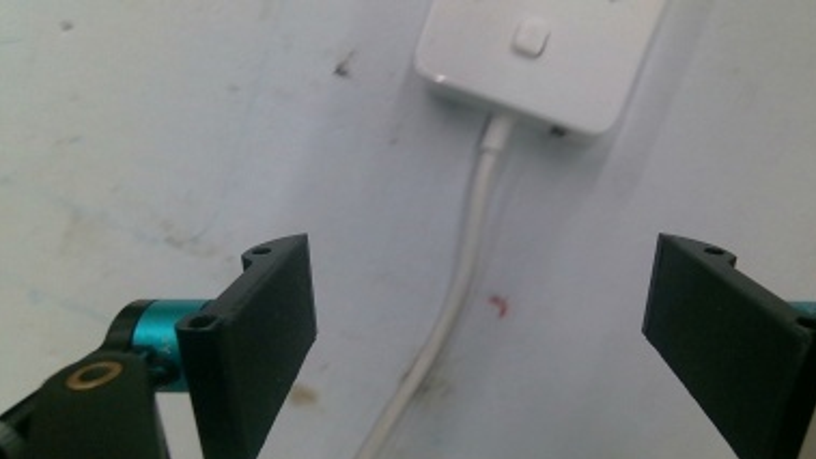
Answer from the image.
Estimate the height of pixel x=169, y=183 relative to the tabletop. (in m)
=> It's 0.000 m up.
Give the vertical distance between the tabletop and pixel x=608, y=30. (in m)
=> It's 0.028 m up.
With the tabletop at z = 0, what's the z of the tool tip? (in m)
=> The drop is 0.109 m.
